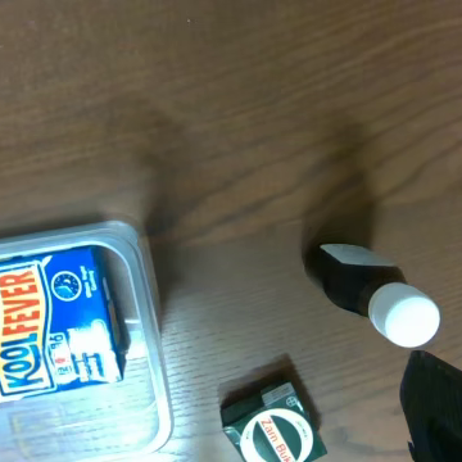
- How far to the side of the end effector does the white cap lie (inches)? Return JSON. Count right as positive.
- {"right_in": 4.1}
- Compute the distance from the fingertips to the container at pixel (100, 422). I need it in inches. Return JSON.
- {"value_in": 11.3}
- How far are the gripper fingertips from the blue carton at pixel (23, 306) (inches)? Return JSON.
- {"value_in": 9.0}
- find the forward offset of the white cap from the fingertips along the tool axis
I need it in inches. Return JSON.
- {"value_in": 4.0}
